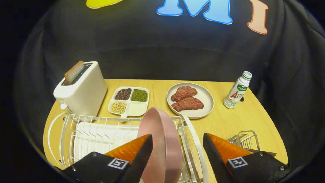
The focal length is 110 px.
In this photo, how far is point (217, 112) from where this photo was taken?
419 millimetres

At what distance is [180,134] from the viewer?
330mm

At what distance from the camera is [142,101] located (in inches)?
17.18

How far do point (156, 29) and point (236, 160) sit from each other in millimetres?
532

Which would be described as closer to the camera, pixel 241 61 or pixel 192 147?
pixel 192 147

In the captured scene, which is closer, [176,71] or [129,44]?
[129,44]

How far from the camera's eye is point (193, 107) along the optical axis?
0.419 metres

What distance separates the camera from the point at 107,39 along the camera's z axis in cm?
43.1

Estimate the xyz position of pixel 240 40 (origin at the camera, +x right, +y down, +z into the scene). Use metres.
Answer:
(0.404, -0.318, 0.425)

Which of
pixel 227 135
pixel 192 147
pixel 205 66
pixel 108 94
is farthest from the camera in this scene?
pixel 205 66

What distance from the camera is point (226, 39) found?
1.424 feet

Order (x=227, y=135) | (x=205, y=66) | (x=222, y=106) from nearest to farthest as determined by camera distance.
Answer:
(x=227, y=135)
(x=222, y=106)
(x=205, y=66)

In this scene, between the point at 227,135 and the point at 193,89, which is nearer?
the point at 227,135

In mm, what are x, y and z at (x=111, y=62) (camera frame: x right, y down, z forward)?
(-271, -173, 523)

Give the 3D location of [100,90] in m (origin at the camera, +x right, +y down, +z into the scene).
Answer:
(-0.268, -0.002, 0.423)

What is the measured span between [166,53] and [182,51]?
0.244ft

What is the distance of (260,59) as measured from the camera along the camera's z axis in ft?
1.626

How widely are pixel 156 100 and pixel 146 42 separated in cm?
30.2

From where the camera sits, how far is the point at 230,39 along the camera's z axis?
432 mm

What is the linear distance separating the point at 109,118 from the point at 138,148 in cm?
22.8

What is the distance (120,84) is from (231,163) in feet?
1.892

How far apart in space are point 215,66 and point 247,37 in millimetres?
284

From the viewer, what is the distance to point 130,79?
591 millimetres
